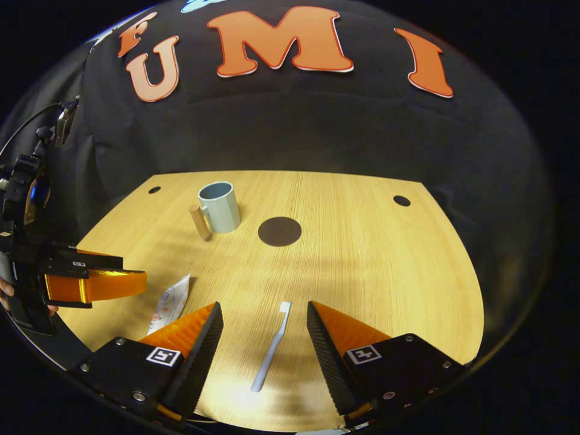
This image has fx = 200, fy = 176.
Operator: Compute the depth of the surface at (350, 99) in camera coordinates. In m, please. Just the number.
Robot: 0.390
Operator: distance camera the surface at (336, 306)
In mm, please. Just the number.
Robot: 271
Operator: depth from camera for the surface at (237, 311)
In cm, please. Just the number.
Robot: 26.3
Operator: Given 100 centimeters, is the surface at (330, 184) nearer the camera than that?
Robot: yes
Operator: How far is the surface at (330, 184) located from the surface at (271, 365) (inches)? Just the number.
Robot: 20.6
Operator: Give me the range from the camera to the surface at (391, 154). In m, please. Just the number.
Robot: 0.498
